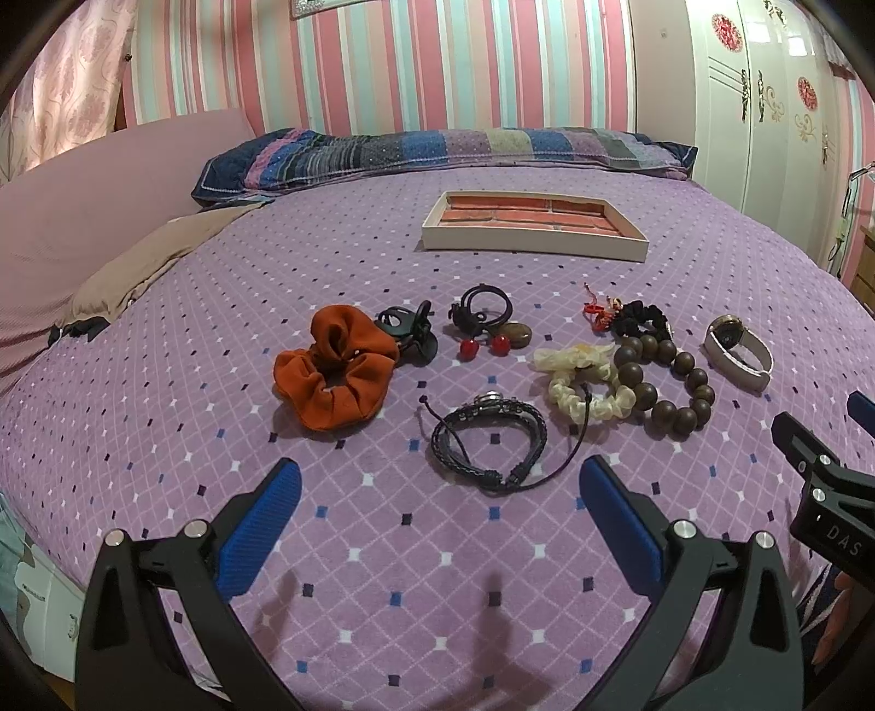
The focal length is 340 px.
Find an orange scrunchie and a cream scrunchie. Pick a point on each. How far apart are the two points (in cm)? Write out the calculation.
Orange scrunchie: at (350, 344), depth ≈ 23.1 cm
Cream scrunchie: at (563, 363), depth ≈ 22.7 cm
Offset in the image plane ≈ 15.0 cm
Depth offset = 23.1 - 22.7 = 0.4 cm
Distance = √(offset in the image plane² + depth offset²) = √(15.0² + 0.4²) = 15.0 cm
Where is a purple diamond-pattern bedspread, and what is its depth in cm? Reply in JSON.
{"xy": [402, 588], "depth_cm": 15.2}
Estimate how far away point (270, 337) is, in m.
0.321
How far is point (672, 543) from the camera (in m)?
0.057
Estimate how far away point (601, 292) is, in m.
0.340
